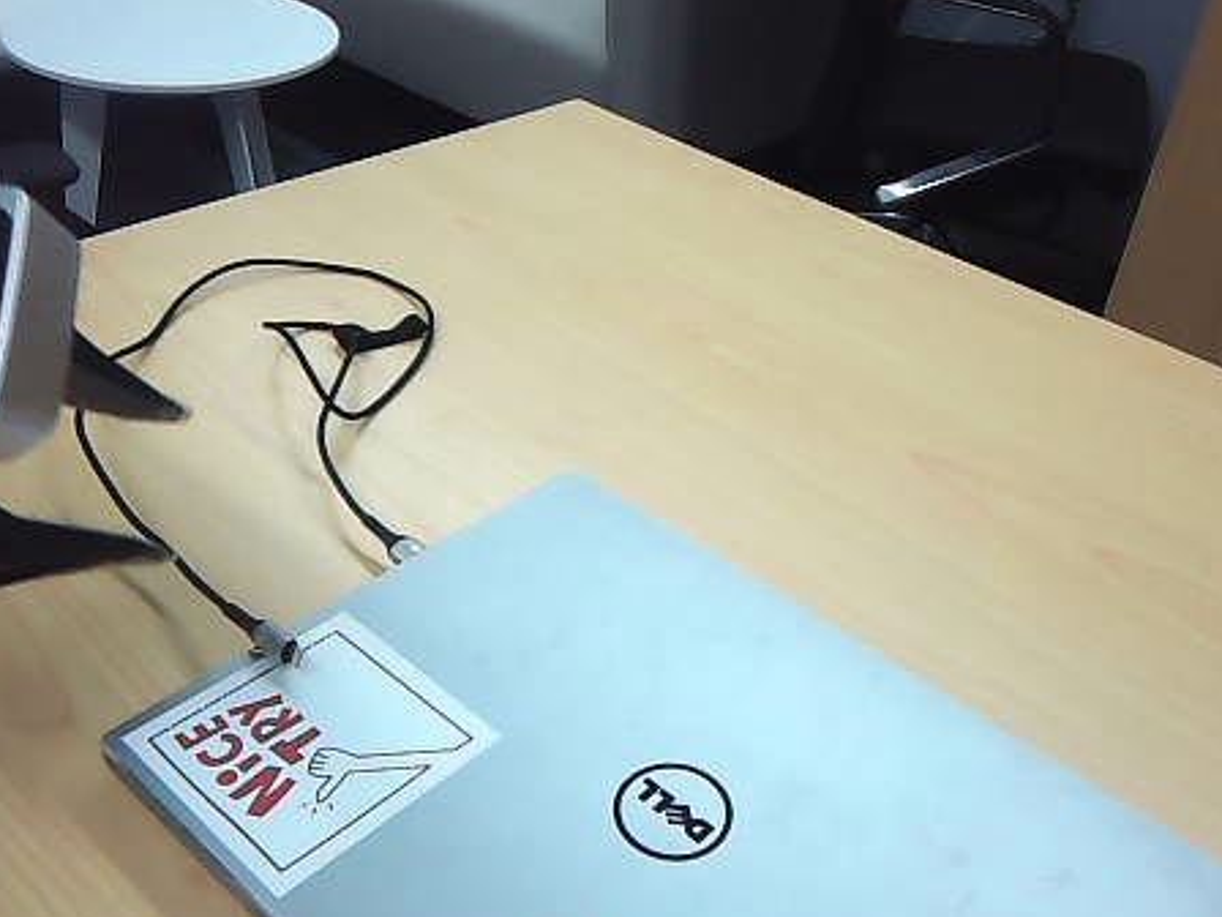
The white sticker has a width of 0.089 m.
